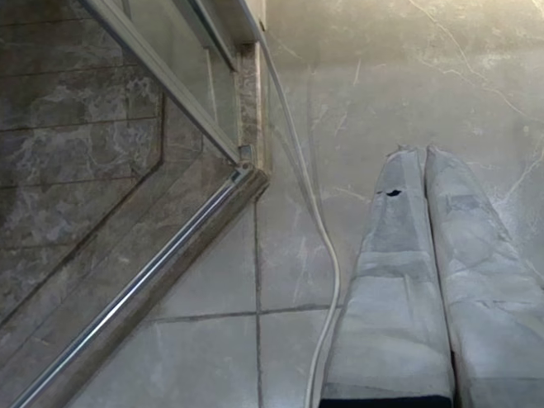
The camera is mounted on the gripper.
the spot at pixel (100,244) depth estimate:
631 mm
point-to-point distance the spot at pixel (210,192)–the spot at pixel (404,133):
237 mm
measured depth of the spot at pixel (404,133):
631 mm
